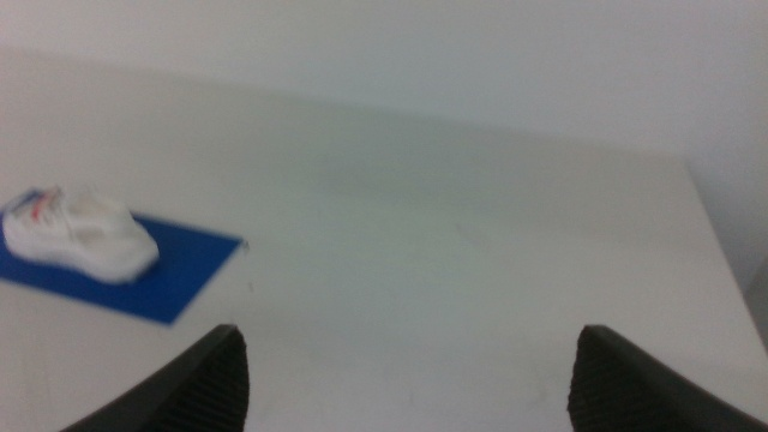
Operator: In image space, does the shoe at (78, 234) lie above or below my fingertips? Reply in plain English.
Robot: In the camera image, the shoe at (78, 234) is above the fingertips.
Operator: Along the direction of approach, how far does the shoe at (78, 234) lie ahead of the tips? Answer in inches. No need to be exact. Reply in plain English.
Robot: Counting only the direction the gripper points, the shoe at (78, 234) is ahead of the jaw tips by 10 in.
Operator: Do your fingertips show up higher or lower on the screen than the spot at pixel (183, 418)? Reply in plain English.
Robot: In the 2D image, the fingertips appear higher than the spot at pixel (183, 418).
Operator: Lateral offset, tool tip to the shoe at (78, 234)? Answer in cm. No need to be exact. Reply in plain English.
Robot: The left/right displacement of the shoe at (78, 234) relative to the tool tip is 23 cm left.
